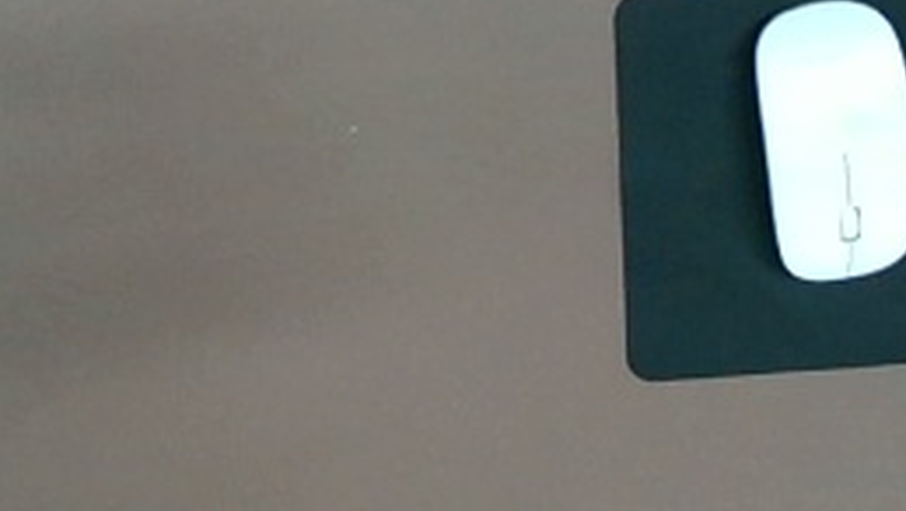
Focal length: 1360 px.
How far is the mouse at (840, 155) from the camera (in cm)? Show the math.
True span ≈ 11.1 cm
Endpoints: (822, 1), (855, 279)
Span in the image = √((855 - 822)² + (279 - 1)²) = 280 px
Depth = focal length × true span / span in the image = 1360 × 11.1 / 280 = 53.9 cm
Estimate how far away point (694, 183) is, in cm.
54.4
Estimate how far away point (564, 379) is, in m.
0.56
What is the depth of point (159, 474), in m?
0.57
